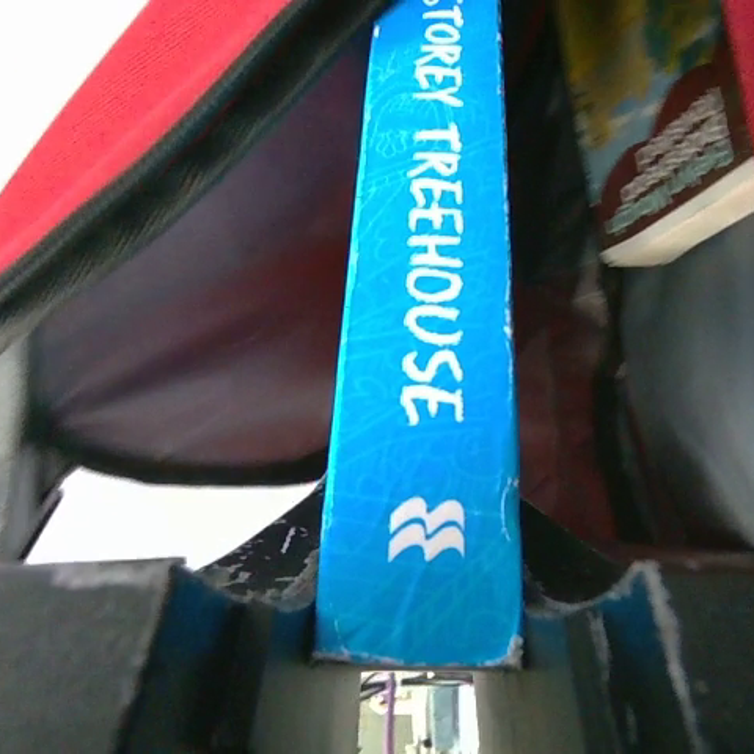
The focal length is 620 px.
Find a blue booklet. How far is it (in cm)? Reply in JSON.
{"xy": [421, 538], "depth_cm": 6.6}
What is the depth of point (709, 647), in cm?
3.1
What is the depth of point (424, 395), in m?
0.072
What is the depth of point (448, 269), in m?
0.079
